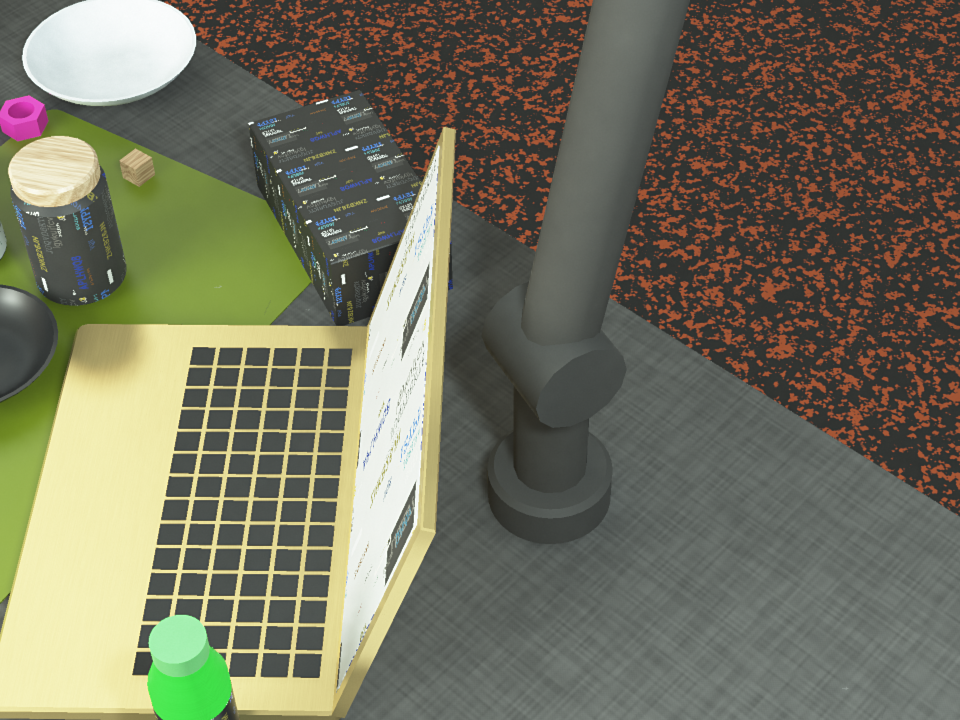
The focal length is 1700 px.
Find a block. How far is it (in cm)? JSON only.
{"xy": [137, 167], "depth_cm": 130.3}
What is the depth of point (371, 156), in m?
1.240
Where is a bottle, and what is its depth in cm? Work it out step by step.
Location: (188, 674)
Edges: (151, 667), (227, 667)
Size in the image = 227 - 151 = 76 px
Actual size ≈ 4.2 cm
Distance from the camera = focal length · actual size / size in the image = 1700 · 4.2 / 76 = 93.9 cm
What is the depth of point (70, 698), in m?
0.997
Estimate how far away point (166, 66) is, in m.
1.405
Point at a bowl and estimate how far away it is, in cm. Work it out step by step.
Location: (109, 51)
Edges: (23, 53), (193, 53)
Size in the image = 193 - 23 = 170 px
Actual size ≈ 13.8 cm
Distance from the camera = focal length · actual size / size in the image = 1700 · 13.8 / 170 = 138.0 cm
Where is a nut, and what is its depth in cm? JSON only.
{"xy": [23, 118], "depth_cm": 134.5}
